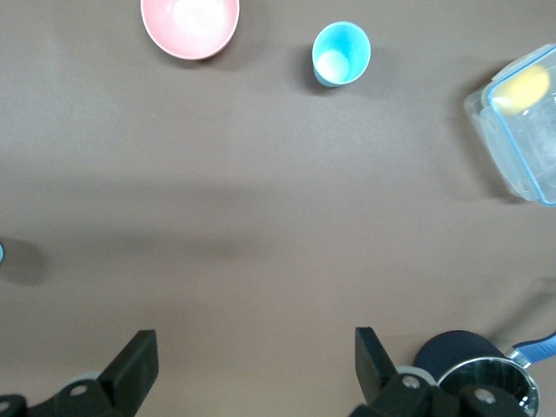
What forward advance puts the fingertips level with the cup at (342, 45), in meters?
The cup at (342, 45) is 0.338 meters ahead.
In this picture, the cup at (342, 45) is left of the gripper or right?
Going by the photo, right.
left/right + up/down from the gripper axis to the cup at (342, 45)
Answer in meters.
Move 0.102 meters right and 0.254 meters up.
